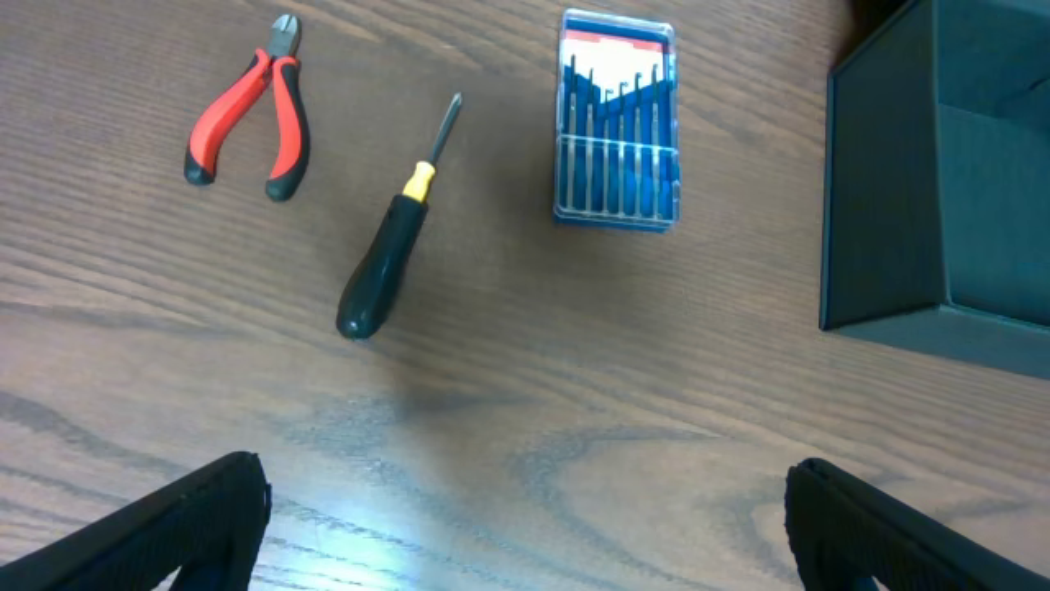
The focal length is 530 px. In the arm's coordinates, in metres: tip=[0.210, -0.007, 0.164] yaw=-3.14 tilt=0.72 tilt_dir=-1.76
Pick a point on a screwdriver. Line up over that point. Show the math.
Screwdriver: at (369, 294)
Where the gripper would land: (467, 451)
Gap right in the image ≈ -0.051 m
Gap up in the image ≈ 0.073 m
Image right, in the arm's axes = (cos(yaw), sin(yaw)) = (cos(-3.14), sin(-3.14)) = (-1.000, -0.002)
Image up, in the arm's axes = (-sin(yaw), cos(yaw)) = (0.002, -1.000)
Move = gap right × image right + gap up × image up = -0.051 × (-1.000, -0.002) + 0.073 × (0.002, -1.000) = (0.051, -0.073) m
New position = tip + move = (0.210, -0.007) + (0.051, -0.073) = (0.261, -0.080) m
Length of the move = √(0.051² + (-0.073)²) = 0.089 m
Lined up to begin with (within 0.02 m)? 0.089 ≥ 0.02, so no
